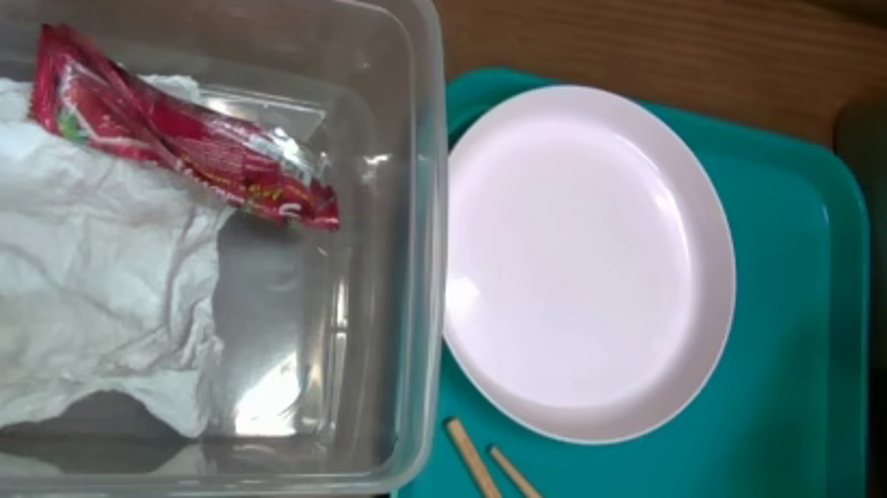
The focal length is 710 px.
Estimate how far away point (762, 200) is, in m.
0.430
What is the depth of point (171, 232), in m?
0.289
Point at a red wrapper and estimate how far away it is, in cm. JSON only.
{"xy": [96, 105], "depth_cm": 28.2}
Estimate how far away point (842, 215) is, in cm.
43.8
